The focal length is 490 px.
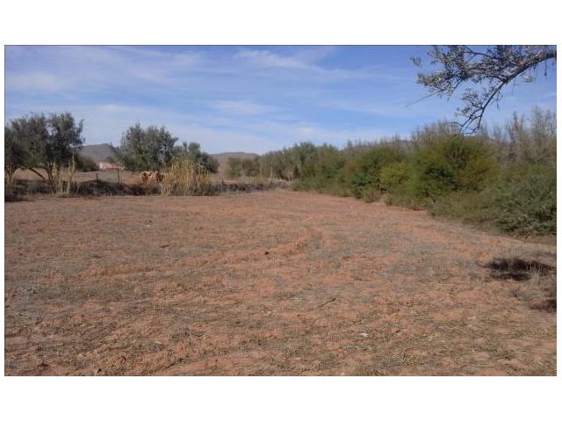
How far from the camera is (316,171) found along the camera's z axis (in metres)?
39.5

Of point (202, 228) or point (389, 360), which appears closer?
point (389, 360)

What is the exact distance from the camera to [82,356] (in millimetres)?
4355

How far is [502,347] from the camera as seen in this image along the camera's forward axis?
4.70 meters

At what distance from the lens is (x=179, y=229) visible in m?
12.5

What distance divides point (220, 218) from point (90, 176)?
20.6 meters

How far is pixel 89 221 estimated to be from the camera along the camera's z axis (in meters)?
13.4

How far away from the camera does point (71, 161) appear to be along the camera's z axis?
2777 cm

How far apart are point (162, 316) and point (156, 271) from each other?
233cm

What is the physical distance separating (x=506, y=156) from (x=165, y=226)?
18.6m

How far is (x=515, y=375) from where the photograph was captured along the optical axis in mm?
4062

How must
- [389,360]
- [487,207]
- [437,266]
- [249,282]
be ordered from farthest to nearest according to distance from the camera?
[487,207] → [437,266] → [249,282] → [389,360]

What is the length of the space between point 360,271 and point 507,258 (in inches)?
126

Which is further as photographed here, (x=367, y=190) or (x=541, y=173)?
(x=367, y=190)

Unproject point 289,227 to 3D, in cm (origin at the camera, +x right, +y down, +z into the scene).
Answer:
(24, 46, 1369)

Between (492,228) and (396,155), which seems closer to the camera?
(492,228)

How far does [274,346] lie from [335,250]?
5.43 m

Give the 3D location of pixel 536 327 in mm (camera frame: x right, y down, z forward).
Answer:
(2822, 1283, 5352)

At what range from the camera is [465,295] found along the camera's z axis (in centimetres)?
652

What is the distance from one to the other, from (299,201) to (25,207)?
43.7 feet

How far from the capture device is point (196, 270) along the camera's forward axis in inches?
309

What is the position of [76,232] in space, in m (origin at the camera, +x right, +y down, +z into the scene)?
(-4.78, 0.50, 11.37)

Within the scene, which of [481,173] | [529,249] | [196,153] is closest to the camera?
[529,249]
